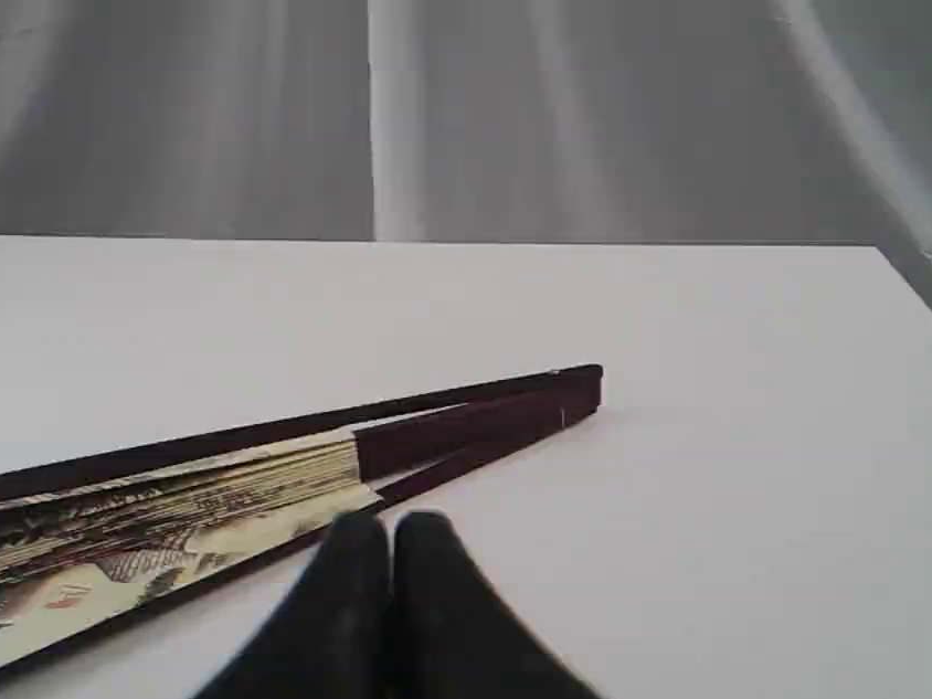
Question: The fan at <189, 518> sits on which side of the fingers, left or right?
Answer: left

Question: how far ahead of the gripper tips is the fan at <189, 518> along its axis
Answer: 28.2 centimetres

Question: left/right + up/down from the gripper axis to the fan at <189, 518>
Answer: 8.4 centimetres left, 15.0 centimetres down

